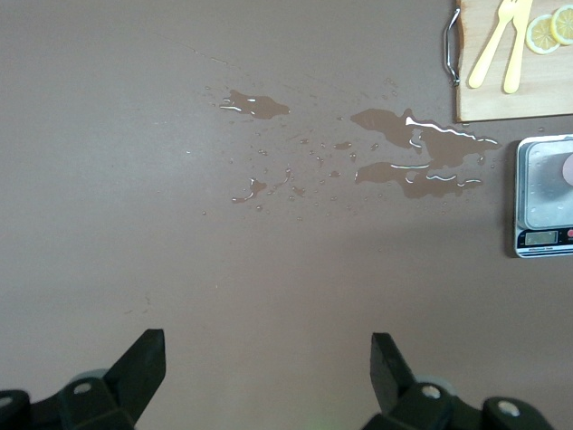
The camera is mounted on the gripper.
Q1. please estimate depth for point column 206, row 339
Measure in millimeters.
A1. 644 mm.

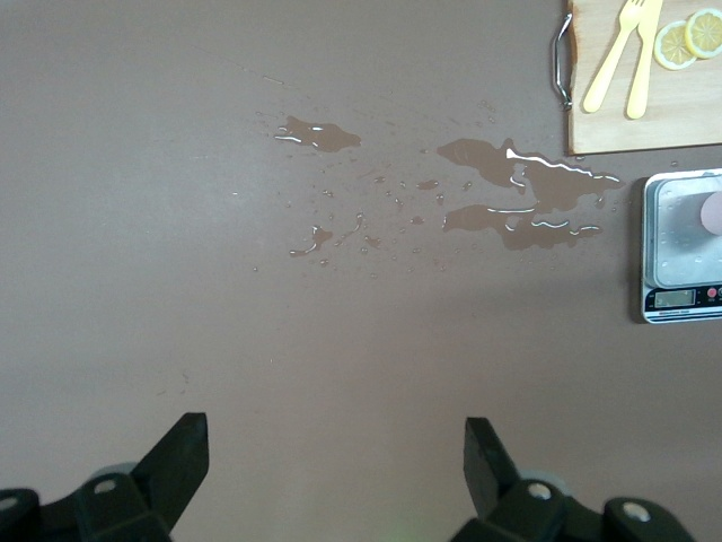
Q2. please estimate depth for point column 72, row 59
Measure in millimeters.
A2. 564 mm.

